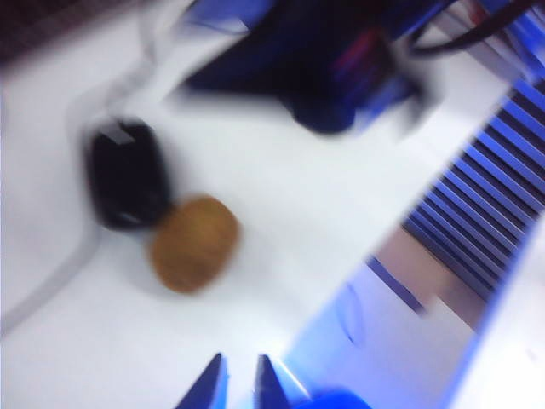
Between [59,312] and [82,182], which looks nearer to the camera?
[59,312]

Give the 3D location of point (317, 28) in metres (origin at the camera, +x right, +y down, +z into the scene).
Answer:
(0.014, -0.066, 0.145)

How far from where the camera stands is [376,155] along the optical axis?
40.3 centimetres

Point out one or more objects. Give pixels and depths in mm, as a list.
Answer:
- upside-down mouse (129,175): 279 mm

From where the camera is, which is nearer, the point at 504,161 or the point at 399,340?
the point at 504,161

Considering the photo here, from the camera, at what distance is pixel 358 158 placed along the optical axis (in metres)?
0.394

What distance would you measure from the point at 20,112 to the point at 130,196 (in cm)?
14.2

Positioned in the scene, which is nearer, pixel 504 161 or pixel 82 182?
pixel 82 182

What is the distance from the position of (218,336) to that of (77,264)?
0.113 m

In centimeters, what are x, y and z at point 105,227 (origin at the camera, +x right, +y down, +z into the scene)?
(-13.2, 1.7, 29.5)

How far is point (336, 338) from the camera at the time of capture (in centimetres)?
107.2

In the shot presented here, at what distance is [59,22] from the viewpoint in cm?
35.8

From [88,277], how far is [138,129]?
119mm

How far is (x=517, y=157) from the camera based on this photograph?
897mm

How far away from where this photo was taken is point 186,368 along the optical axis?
264 millimetres

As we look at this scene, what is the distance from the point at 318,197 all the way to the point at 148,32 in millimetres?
244

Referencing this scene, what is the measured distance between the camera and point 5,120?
0.314m

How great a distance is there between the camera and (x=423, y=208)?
117.1cm
